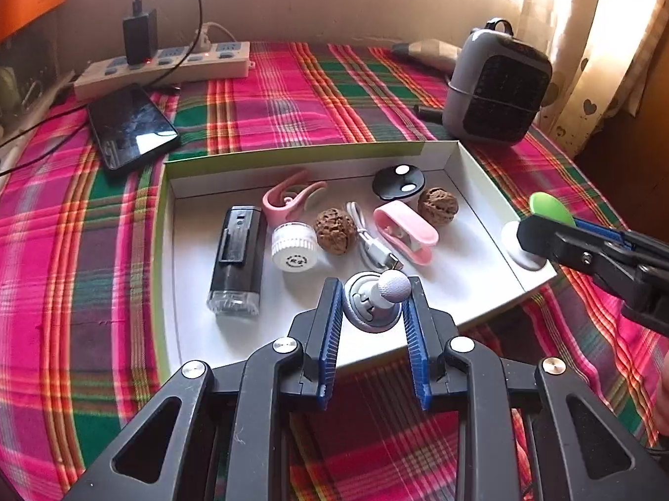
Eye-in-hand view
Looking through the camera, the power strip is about 31 cm away.
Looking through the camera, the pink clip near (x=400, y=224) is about 20 cm away.
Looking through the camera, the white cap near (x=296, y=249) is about 16 cm away.
